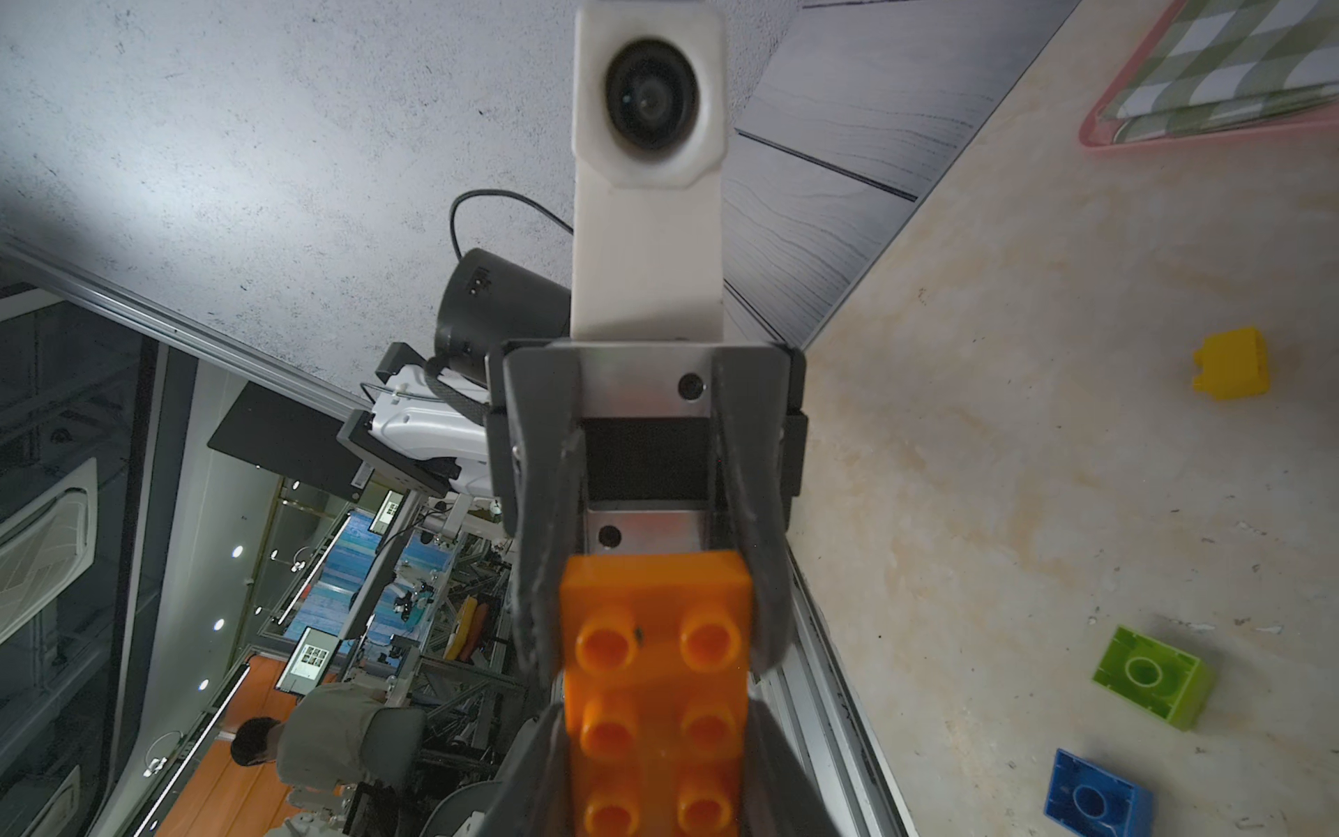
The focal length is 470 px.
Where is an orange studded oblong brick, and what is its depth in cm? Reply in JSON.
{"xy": [657, 614], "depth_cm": 7.3}
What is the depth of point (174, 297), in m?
0.599
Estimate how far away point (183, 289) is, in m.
0.595
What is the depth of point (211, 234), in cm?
56.5
